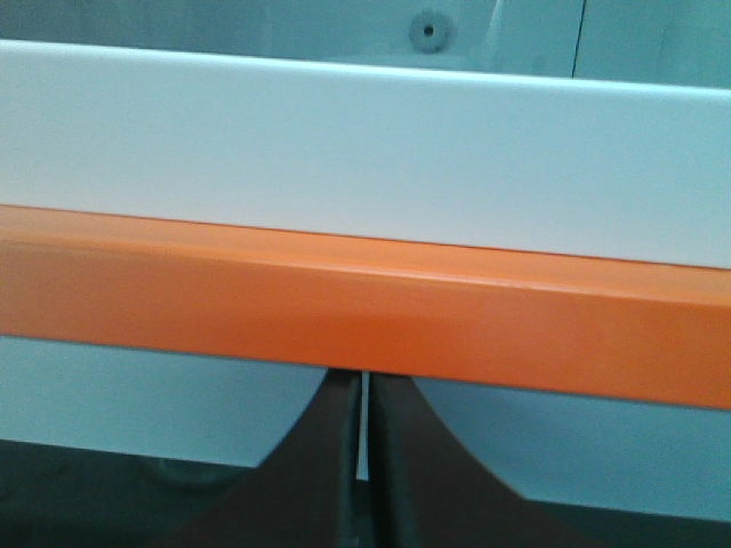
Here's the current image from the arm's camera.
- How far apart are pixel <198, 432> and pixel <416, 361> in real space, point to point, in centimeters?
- 8.8 cm
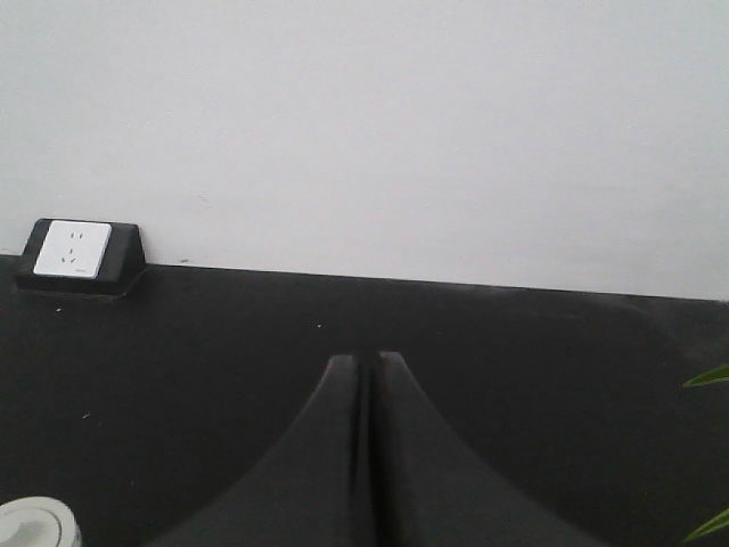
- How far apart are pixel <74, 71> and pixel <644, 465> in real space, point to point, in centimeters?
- 79.7 cm
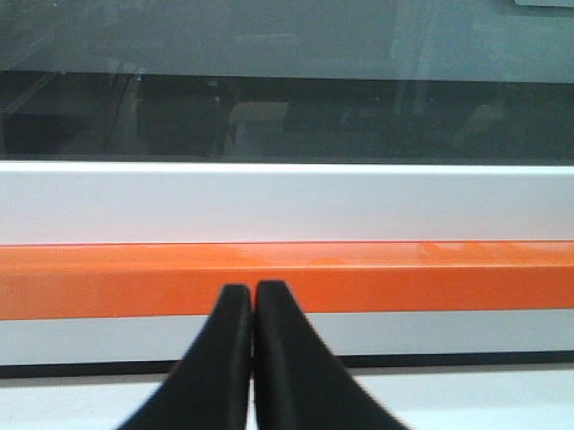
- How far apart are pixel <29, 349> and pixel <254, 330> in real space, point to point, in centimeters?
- 21.3 cm
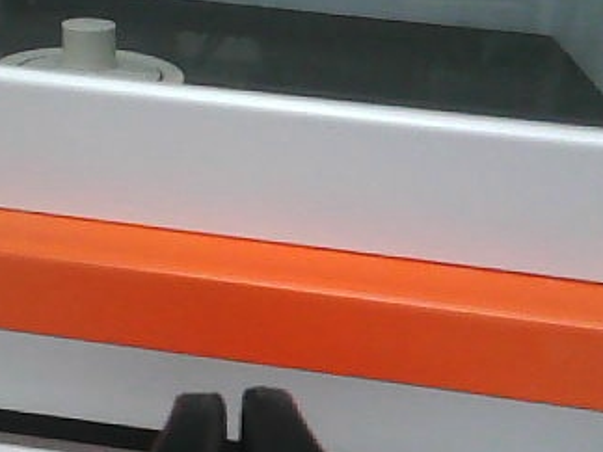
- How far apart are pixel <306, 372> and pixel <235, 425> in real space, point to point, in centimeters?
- 2.6 cm
